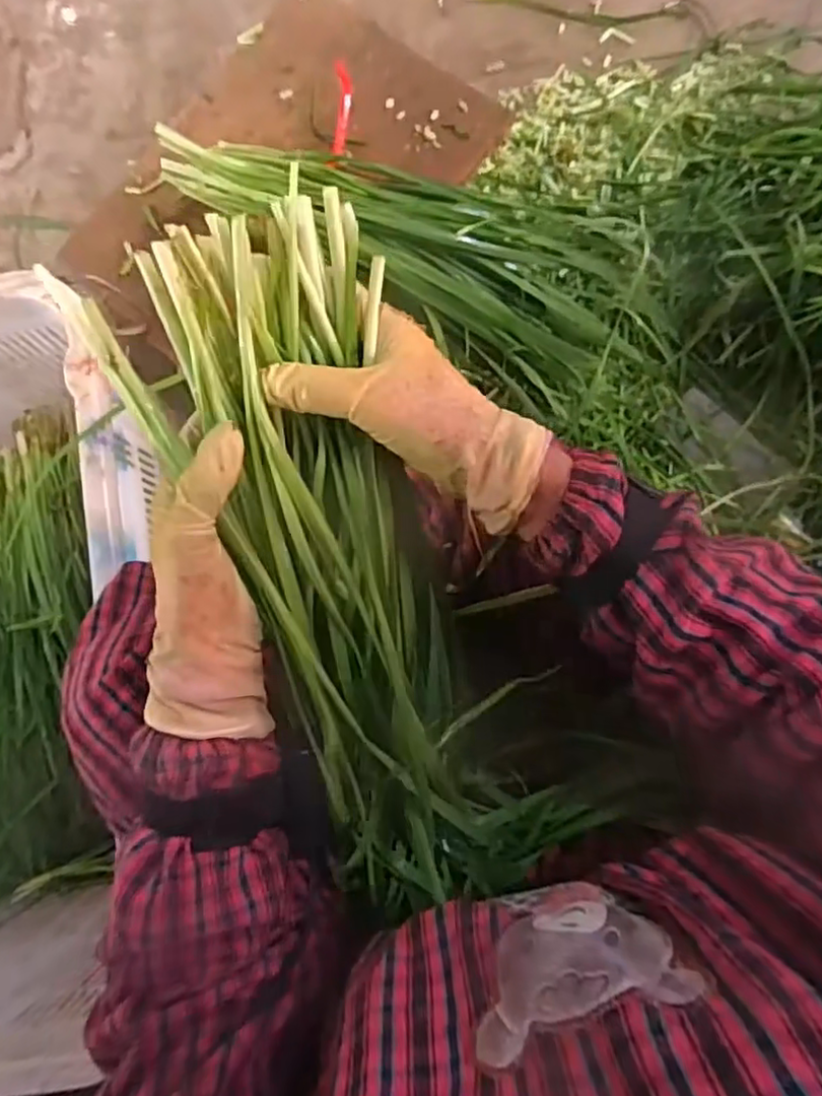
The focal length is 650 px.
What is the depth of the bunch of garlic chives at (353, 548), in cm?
35.4
